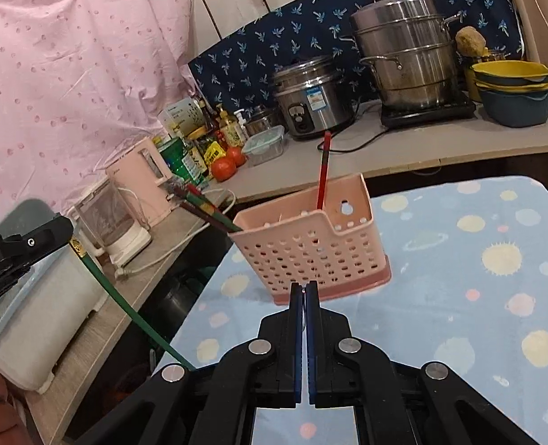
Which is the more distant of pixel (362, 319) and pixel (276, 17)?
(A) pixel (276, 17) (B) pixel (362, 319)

A

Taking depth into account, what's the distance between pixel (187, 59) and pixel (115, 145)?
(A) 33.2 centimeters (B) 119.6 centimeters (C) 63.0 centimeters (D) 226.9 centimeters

C

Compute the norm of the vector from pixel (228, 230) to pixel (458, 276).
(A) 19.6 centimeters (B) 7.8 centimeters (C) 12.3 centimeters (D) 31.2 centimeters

D

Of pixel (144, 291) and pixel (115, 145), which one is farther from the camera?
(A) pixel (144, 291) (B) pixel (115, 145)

B

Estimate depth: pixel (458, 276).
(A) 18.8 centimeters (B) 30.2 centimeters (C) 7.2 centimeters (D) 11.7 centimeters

B

